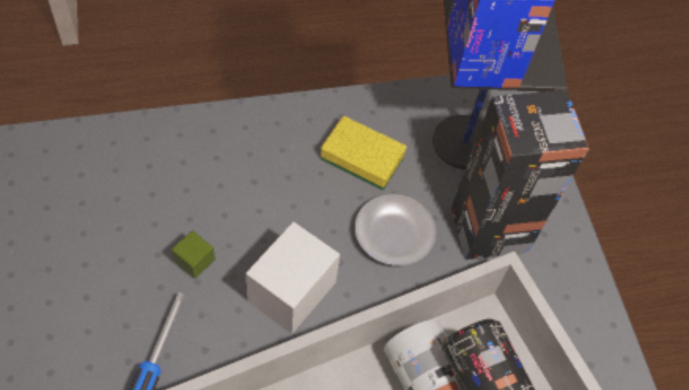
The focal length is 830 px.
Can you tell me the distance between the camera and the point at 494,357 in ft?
2.49

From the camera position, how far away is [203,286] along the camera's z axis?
905mm

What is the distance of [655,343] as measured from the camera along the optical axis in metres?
1.85

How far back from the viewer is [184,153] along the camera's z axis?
99.5 centimetres

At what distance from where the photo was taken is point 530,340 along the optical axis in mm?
880

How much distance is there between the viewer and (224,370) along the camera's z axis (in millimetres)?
780
